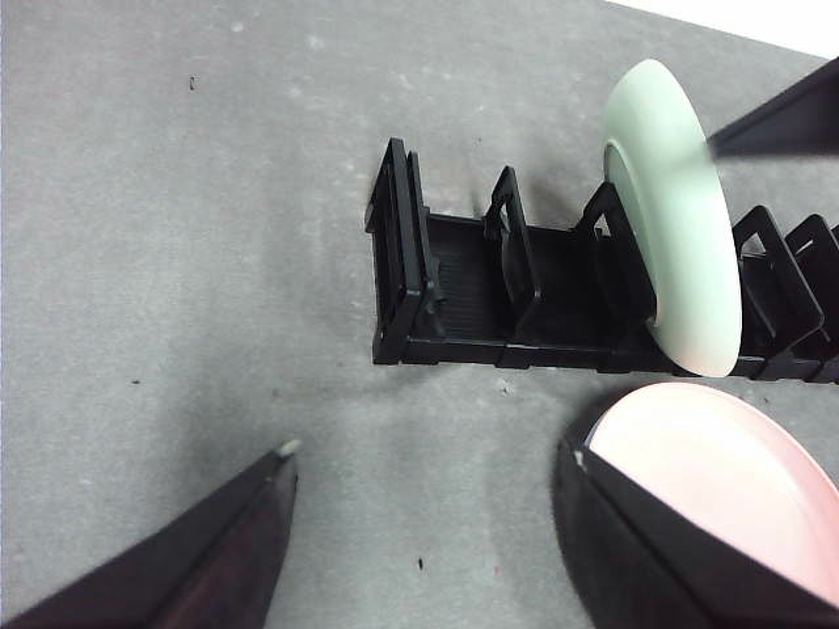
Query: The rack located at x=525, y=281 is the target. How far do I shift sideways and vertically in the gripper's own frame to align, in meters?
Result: right: 0.056, down: 0.034
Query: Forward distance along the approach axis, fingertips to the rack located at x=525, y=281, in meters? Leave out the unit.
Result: 0.236
